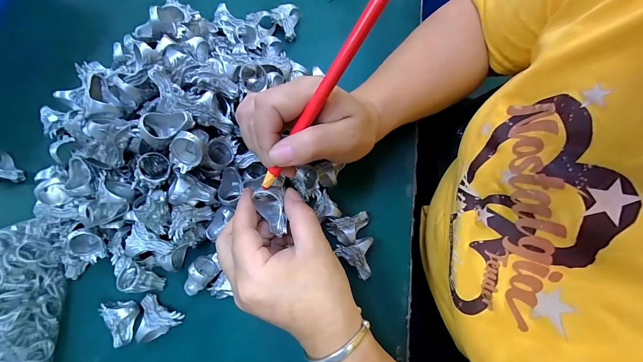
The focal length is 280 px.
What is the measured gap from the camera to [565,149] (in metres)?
0.169

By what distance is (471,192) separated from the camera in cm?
22.5

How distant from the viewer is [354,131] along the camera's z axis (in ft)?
0.631

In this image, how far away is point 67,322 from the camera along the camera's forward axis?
262mm

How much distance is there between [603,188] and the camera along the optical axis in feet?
0.503

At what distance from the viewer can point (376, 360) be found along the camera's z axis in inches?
7.45

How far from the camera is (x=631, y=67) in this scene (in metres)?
0.142

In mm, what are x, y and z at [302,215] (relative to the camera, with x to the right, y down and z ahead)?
(-14, 25, 204)

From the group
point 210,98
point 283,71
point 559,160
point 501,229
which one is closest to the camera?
point 559,160

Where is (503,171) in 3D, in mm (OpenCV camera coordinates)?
(129, -6, 201)

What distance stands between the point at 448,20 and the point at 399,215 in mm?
192

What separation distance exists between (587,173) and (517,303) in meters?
0.084

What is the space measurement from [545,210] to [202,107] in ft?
0.824

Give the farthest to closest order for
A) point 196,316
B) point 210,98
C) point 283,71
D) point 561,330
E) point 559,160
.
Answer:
point 283,71
point 196,316
point 210,98
point 559,160
point 561,330

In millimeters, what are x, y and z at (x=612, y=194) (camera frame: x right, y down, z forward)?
(153, 7, 148)

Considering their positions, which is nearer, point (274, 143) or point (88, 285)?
point (274, 143)

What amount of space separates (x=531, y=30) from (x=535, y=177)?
122mm

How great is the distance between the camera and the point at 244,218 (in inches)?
7.98

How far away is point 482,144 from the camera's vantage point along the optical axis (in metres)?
0.225

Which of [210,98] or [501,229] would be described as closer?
[501,229]

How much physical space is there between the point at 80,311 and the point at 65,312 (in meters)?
0.013

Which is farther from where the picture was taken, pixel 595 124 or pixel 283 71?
pixel 283 71

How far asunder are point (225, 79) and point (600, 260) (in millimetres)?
272
